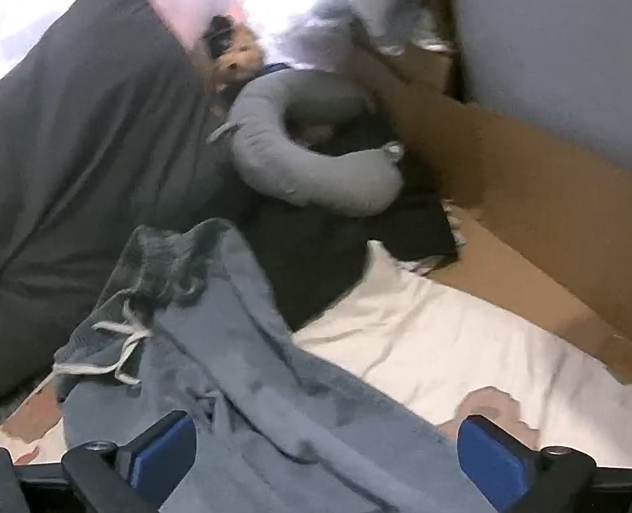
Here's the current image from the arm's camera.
Query: In terms of distance to the camera, which is greater: the spot at (x=9, y=100) or the spot at (x=335, y=498)?
Result: the spot at (x=9, y=100)
Query: What distance separates the spot at (x=34, y=422) from the camera?
Result: 25.5 in
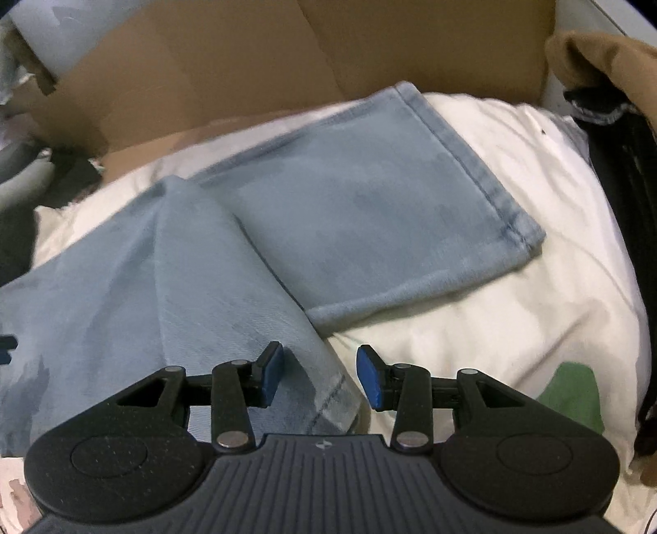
Query: In terms of distance to the camera, which is greater: the spot at (x=545, y=383) or the spot at (x=235, y=229)?
Result: the spot at (x=235, y=229)
Query: What distance separates the spot at (x=568, y=272) from the camera?
Result: 5.8 in
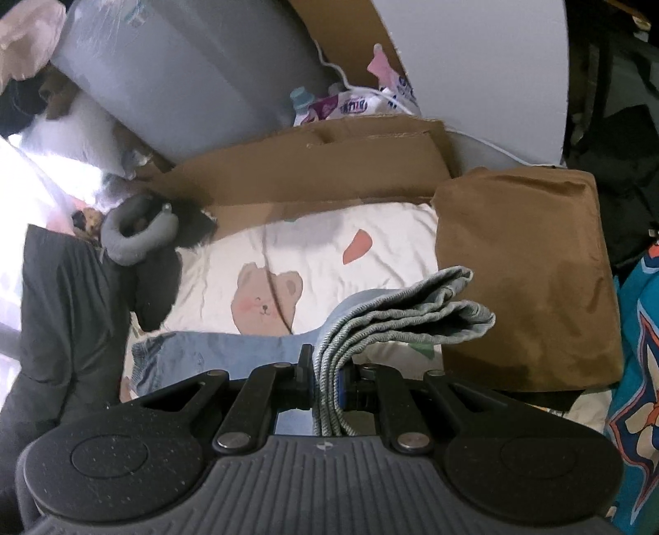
Query: In terms of distance to the camera, which is greater: the spot at (x=66, y=311) or the spot at (x=426, y=62)?
Result: the spot at (x=66, y=311)
Query: What distance separates the spot at (x=127, y=168) from the camera?
Result: 29.0 in
